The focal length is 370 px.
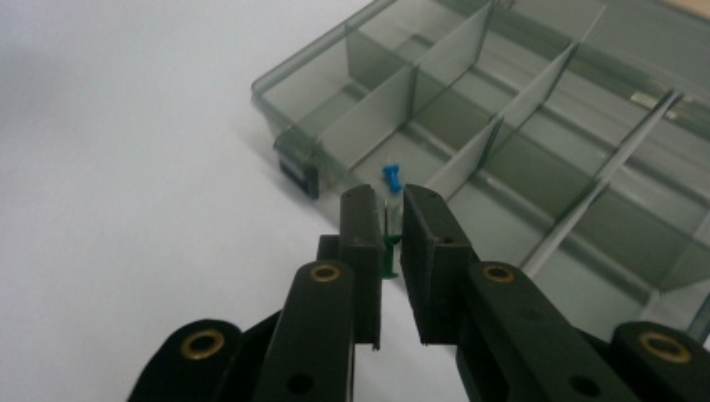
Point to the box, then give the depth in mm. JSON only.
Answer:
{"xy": [280, 79], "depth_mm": 181}

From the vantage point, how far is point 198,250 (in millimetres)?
180

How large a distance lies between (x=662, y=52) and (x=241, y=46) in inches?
10.61

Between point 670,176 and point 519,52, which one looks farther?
point 519,52

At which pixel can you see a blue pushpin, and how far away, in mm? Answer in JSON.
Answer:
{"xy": [391, 176], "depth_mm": 186}

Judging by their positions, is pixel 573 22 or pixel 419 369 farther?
pixel 573 22

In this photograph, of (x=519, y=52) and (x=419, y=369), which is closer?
(x=419, y=369)

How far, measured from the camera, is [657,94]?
161 millimetres

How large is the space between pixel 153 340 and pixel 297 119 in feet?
0.438

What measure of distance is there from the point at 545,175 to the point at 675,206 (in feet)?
0.251

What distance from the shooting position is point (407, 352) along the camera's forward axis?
6.01 inches

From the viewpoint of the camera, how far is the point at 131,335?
162 mm

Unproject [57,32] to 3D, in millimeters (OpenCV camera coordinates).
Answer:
(-218, -124, 266)

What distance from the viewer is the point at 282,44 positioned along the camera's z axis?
24.6cm

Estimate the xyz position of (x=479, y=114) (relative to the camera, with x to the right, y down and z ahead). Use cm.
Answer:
(5.6, -3.8, 16.2)

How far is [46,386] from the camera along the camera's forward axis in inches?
6.09

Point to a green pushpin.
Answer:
(389, 258)

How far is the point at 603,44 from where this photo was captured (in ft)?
0.759

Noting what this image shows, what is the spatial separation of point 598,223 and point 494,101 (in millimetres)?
92

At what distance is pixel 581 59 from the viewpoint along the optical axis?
175 millimetres
